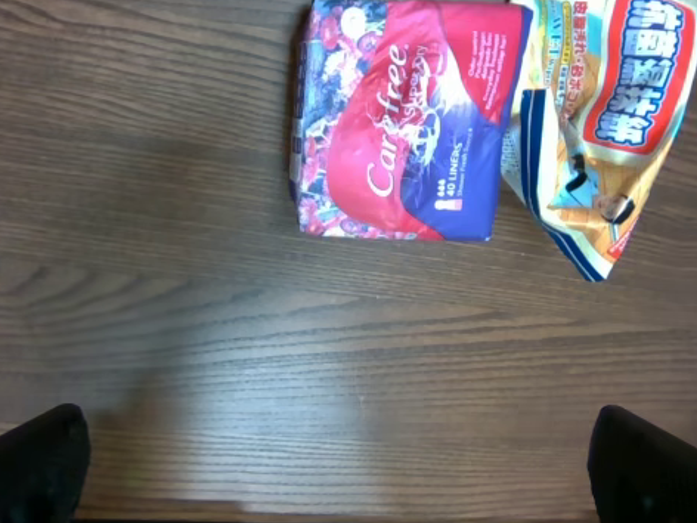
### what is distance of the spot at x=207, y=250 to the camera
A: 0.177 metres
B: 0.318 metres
B

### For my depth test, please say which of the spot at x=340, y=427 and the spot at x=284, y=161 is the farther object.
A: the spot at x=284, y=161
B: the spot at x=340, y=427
B

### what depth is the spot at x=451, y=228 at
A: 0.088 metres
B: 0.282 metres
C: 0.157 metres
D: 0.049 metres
B

